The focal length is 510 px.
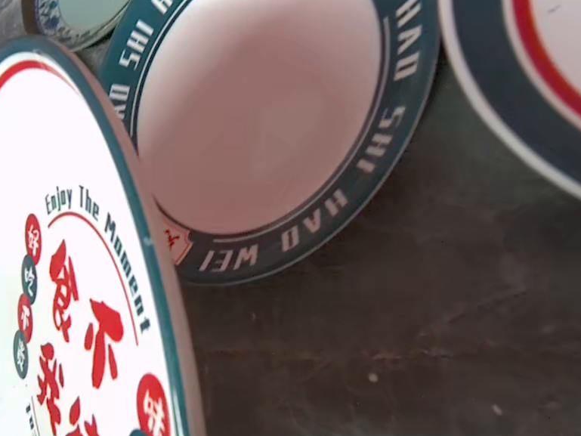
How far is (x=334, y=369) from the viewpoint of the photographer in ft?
0.65

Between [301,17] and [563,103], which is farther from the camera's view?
[301,17]

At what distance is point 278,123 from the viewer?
0.747 feet

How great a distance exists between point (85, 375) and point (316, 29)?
164mm

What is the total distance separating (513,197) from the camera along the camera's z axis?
18.5cm

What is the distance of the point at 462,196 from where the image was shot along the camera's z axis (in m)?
0.19

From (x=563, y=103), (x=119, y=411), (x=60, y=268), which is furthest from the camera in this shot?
(x=563, y=103)

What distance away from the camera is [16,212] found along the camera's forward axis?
0.17 meters

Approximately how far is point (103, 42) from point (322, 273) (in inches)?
8.07

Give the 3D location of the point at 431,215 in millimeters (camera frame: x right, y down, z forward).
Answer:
(48, -1, 195)

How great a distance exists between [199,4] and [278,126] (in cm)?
9.0

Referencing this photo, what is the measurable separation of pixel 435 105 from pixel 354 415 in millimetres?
111

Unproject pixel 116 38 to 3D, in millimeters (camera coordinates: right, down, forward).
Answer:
(-100, -96, 275)

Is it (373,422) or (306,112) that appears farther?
(306,112)

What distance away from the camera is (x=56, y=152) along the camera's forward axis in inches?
5.64

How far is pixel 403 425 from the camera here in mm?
184

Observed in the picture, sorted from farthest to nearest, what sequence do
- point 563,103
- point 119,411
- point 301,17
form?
1. point 301,17
2. point 563,103
3. point 119,411

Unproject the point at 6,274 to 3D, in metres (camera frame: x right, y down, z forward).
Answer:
(-0.111, 0.021, 0.182)

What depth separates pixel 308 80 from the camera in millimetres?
225

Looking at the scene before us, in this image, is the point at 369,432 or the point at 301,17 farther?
the point at 301,17

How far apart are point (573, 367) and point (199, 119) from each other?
0.17 metres

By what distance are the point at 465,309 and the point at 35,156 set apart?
0.15 m

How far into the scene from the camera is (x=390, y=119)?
0.20 m
